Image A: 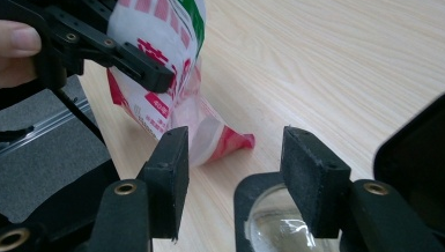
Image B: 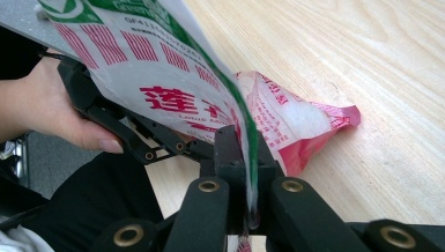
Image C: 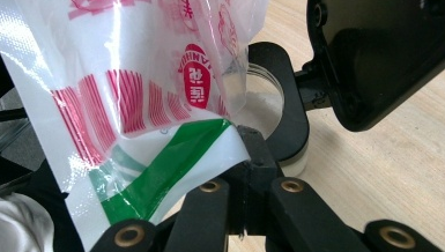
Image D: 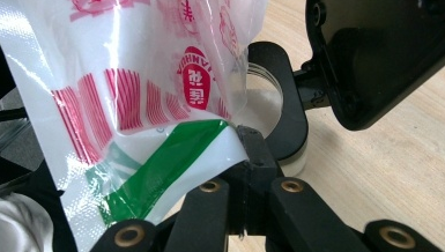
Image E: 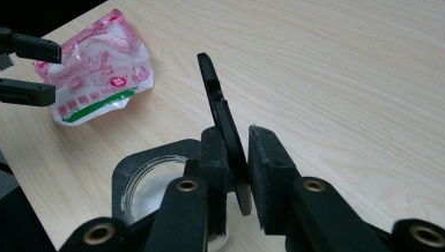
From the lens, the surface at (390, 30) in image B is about 21.8 cm away.
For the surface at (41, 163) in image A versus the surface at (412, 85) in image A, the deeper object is the surface at (41, 163) in image A.
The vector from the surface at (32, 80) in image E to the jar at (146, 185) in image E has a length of 32.3 cm.
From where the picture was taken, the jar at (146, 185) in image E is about 18.7 cm away.
